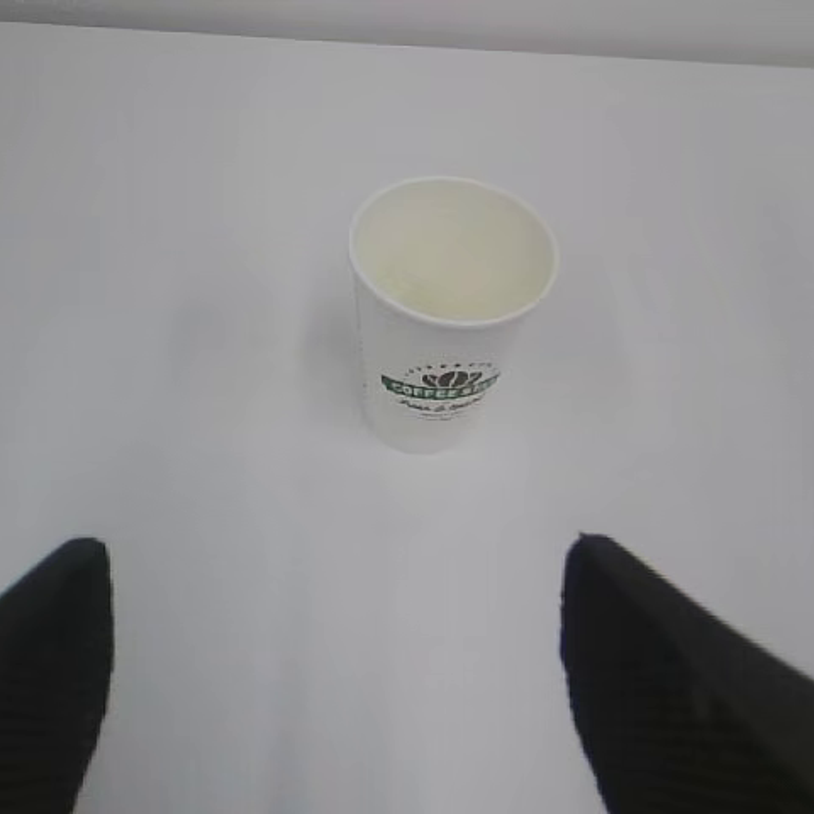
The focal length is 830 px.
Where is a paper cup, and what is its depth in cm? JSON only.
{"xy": [451, 258], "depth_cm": 40.9}
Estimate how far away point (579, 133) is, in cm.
60.5
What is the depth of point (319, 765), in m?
0.329
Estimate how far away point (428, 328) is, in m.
0.333
